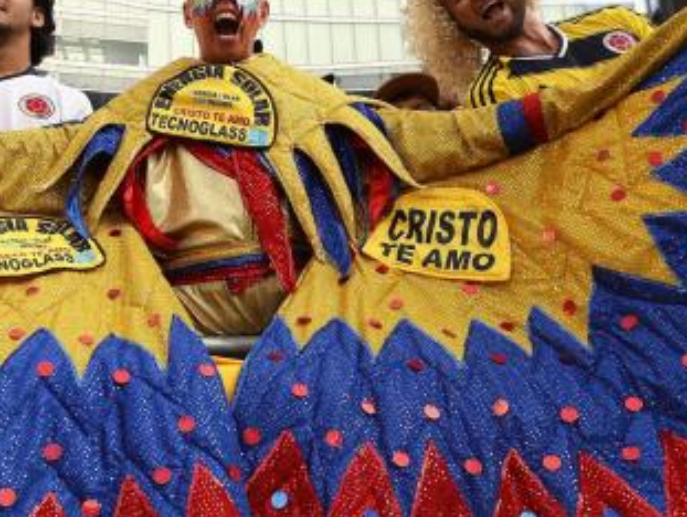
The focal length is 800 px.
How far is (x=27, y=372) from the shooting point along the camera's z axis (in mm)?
1356

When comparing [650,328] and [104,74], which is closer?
[650,328]

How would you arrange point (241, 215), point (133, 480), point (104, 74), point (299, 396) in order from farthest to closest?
point (104, 74)
point (241, 215)
point (299, 396)
point (133, 480)

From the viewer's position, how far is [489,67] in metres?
3.03

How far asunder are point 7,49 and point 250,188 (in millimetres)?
1643

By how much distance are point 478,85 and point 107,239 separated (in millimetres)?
1645

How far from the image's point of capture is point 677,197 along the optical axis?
168 cm

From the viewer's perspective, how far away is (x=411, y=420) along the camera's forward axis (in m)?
1.46

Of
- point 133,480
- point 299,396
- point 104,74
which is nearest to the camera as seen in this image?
point 133,480

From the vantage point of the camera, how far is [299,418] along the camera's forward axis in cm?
143

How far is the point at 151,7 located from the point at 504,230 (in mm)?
31826

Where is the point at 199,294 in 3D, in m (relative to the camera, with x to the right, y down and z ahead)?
(-0.35, 0.09, 1.88)

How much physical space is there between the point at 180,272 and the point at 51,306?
16.6 inches

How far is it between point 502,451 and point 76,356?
30.8 inches

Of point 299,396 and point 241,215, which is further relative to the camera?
point 241,215

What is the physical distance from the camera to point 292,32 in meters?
30.9

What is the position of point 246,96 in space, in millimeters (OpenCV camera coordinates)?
(-260, -419, 2109)

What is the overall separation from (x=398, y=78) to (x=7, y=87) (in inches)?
59.8

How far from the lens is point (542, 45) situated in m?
3.17

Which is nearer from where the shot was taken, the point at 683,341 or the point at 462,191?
the point at 683,341

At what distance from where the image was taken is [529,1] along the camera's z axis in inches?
138

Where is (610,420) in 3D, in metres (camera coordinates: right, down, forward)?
(0.46, 0.29, 1.47)

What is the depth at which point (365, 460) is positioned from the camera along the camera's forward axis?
138 cm
